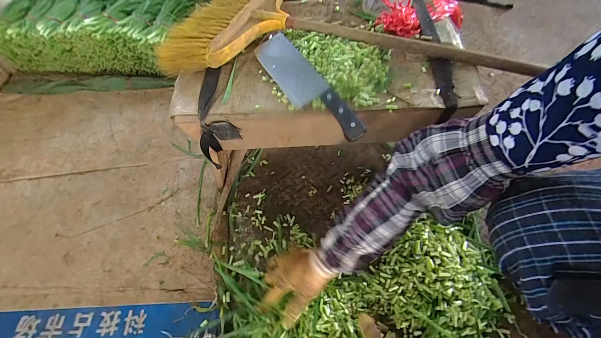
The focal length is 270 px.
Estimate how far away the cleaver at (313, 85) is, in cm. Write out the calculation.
Endpoints: (263, 42), (353, 141)
Real size: about 23.1 cm
Size in pixels = sqrt((353 - 263)^2 + (141 - 42)^2) = 134 px
Distance from the camera = focal length * real size / size in pixels = 270 * 23.1 / 134 = 46.5 cm
